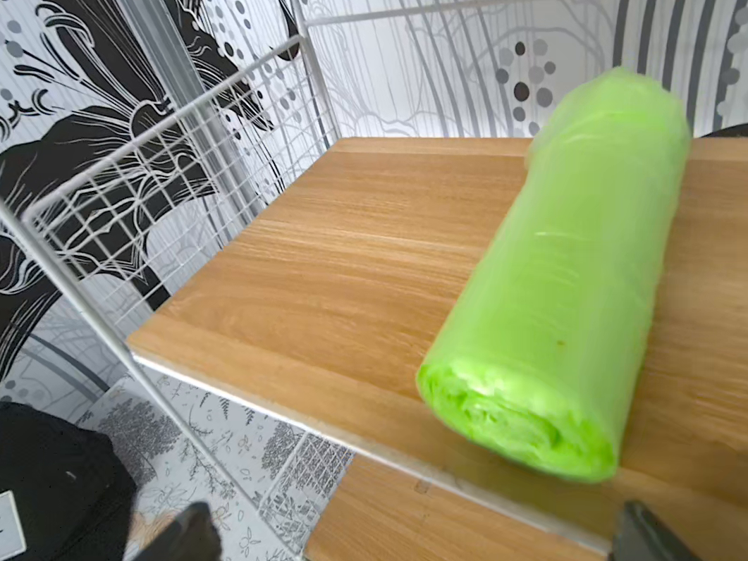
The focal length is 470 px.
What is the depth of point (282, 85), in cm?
56.6
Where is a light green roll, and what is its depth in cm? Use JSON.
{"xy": [526, 378], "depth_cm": 10.8}
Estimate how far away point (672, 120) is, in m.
0.171
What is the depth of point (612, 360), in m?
0.116
